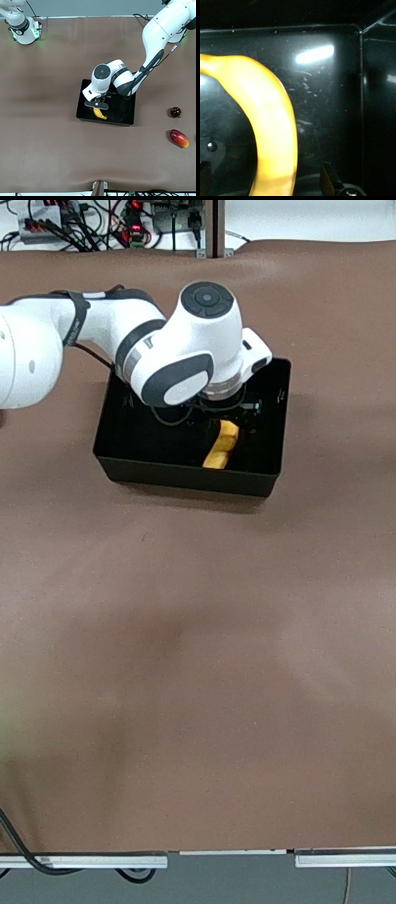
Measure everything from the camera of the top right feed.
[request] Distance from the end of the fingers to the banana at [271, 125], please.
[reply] 0.051m
